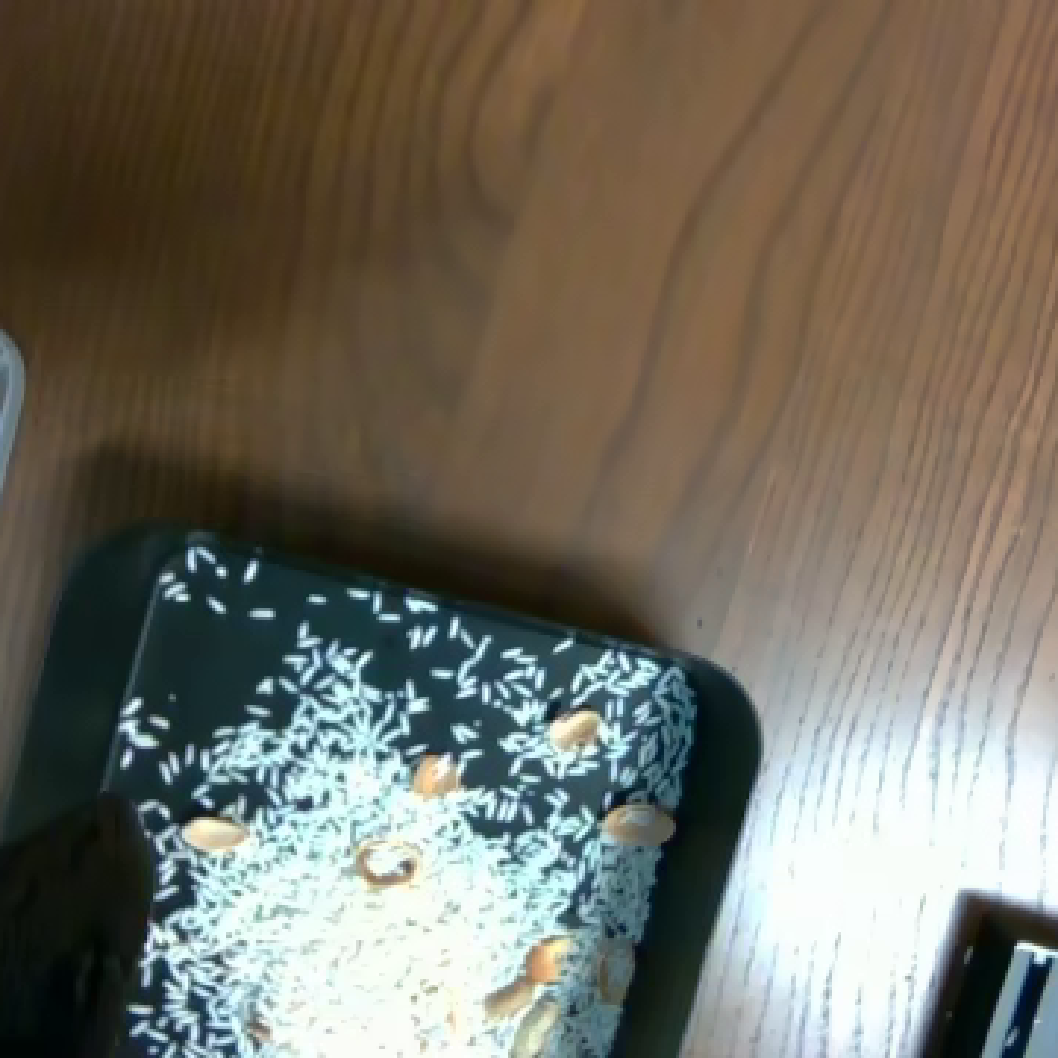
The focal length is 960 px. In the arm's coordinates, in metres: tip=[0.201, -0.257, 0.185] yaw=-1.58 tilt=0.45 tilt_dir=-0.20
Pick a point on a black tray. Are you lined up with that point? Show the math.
Black tray: pixel (110, 633)
Spot straight below the gripper: (543, 645)
Error right in the image ~ -0.127 m
Error up in the image ~ 0.004 m
Image right, in the arm's axes = (cos(yaw), sin(yaw)) = (cos(-1.58), sin(-1.58)) = (-0.009, -1.000)
Image up, in the arm's axes = (-sin(yaw), cos(yaw)) = (1.000, -0.009)
Move = error right * image right + error up * image up = -0.127 * (-0.009, -1.000) + 0.004 * (1.000, -0.009) = (0.005, 0.127) m
Target = tip + move = (0.201, -0.257) + (0.005, 0.127) = (0.206, -0.130) m
Distance to move = sqrt(0.005**2 + 0.127**2) = 0.127 m
Lined up (within 0.02 m)? 0.127 >= 0.02, so no
